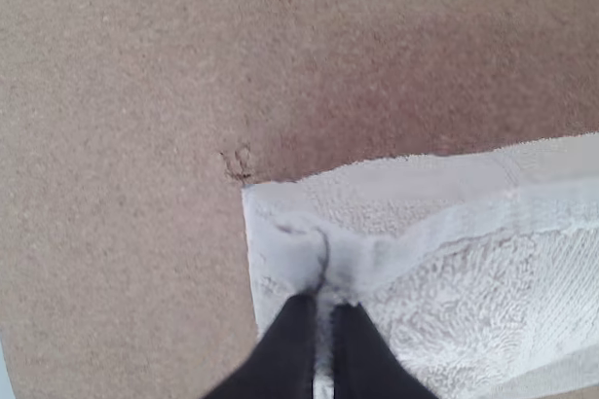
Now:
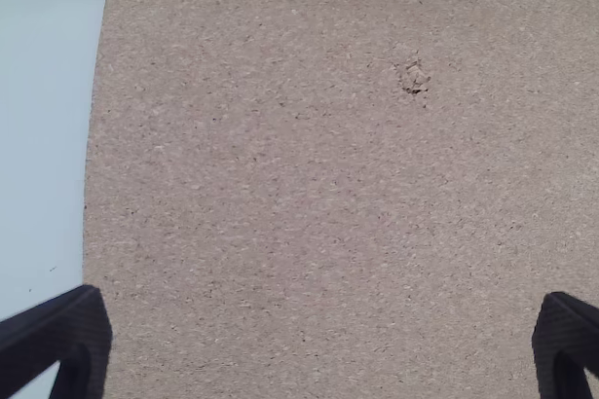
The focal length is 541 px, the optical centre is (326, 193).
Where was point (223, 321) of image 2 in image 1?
[106, 386]
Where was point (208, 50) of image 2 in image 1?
[57, 156]
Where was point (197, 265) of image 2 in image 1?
[78, 342]
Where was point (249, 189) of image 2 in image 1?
[106, 281]
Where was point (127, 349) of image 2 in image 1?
out of view
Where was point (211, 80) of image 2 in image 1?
[62, 185]
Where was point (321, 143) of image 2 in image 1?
[159, 237]
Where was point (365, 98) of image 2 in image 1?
[195, 191]
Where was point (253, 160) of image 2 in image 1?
[105, 255]
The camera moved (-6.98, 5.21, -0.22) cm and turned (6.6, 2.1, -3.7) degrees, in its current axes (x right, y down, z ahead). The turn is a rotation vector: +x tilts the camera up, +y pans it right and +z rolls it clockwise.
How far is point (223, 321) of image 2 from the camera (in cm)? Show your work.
Match in image 1: (106, 386)
Lens distortion: too large to triangulate
Estimated depth ≈ 18.6 cm
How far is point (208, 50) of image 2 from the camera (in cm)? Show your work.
Match in image 1: (57, 156)
Lens distortion: too large to triangulate
Estimated depth ≈ 18.6 cm
